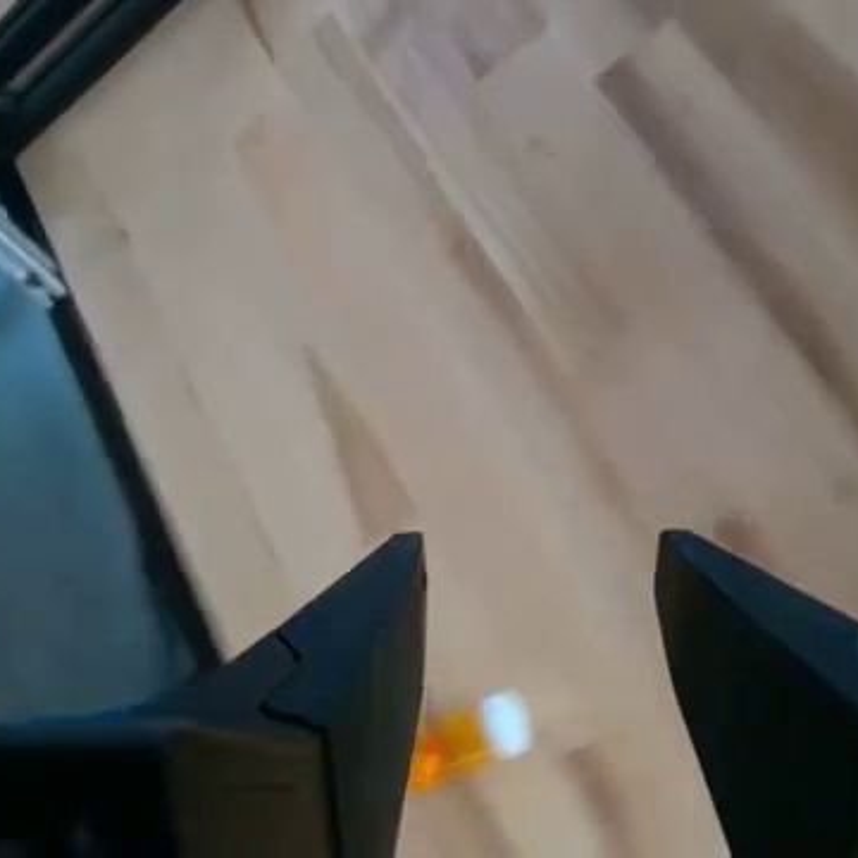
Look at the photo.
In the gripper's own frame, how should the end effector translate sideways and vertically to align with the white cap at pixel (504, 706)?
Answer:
Move the gripper 1 mm to the right and 185 mm down.
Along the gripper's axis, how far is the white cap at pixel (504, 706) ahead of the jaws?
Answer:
188 mm ahead.
